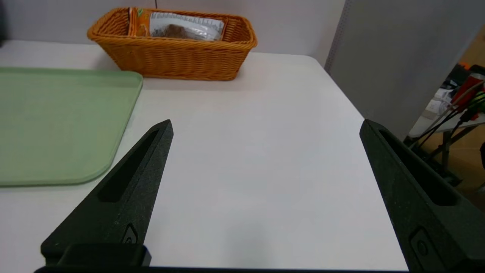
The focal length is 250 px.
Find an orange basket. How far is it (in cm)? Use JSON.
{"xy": [171, 58], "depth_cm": 44.2}
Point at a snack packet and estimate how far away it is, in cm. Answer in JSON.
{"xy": [152, 24], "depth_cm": 49.3}
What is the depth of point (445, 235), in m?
0.065
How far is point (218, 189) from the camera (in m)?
0.293
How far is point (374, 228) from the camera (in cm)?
27.3
